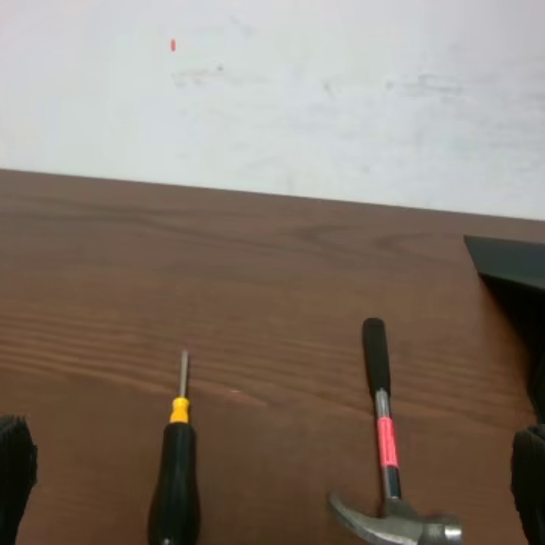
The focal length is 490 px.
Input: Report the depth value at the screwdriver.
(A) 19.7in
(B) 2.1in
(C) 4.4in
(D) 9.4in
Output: (D)
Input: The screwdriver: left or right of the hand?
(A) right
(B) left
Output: (B)
